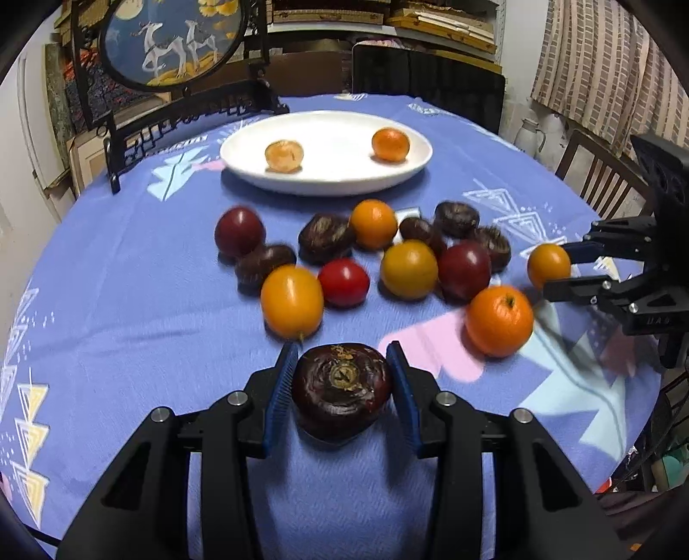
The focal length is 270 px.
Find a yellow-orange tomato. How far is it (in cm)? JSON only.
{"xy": [290, 292], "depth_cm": 13.6}
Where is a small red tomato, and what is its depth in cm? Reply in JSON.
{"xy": [345, 282], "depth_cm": 15.3}
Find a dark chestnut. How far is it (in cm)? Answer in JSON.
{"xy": [340, 384], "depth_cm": 9.7}
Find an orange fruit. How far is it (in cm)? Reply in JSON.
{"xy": [498, 322], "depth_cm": 12.7}
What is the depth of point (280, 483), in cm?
9.6
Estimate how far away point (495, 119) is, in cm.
121.8
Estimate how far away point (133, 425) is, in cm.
10.3
